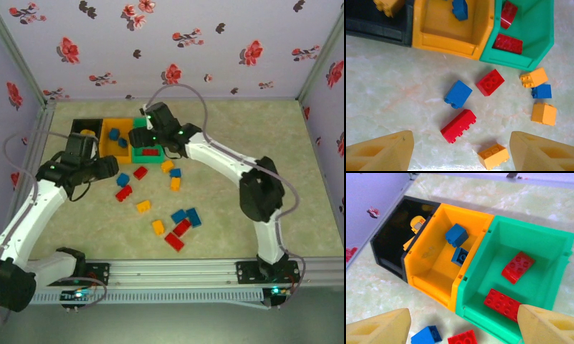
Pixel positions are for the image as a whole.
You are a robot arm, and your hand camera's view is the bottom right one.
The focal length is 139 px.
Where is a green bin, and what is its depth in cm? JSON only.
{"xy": [545, 240], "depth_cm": 21.8}
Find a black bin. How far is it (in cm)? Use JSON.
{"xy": [389, 244], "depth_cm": 34.7}
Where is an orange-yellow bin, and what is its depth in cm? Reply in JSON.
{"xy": [431, 269], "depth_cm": 32.4}
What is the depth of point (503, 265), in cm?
27.9
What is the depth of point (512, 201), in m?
0.337
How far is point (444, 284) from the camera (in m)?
0.299
